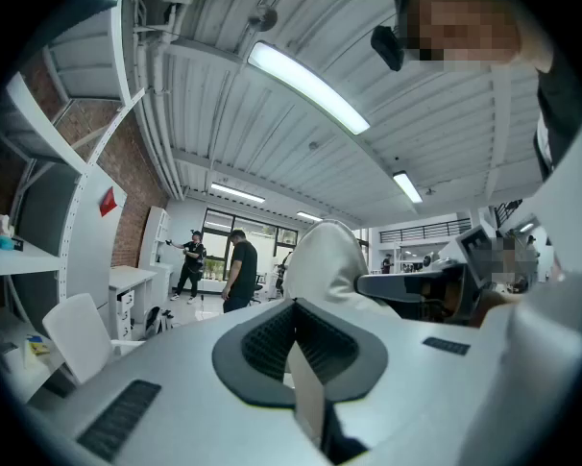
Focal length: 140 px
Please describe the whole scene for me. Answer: This is a bright, open room seen through a fisheye lens, with a white ribbed ceiling, long lights and a brick wall on the left. Two people in dark clothes stand towards the back near large windows, and another person with a blurred face leans in at the top right. A pale surface with a dark gripper part fills the foreground, with shelves and a white chair on the left.
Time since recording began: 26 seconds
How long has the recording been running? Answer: The recording has been running for 26 seconds.
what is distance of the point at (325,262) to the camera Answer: 0.20 meters
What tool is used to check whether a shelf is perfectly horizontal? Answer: A spirit level
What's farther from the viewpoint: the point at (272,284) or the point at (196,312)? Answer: The point at (272,284)
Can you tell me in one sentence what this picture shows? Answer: A wide fisheye view of a bright indoor workspace with a pale table surface up close, chairs and shelves around it, and several people in the room.
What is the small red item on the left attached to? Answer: A pale upright panel
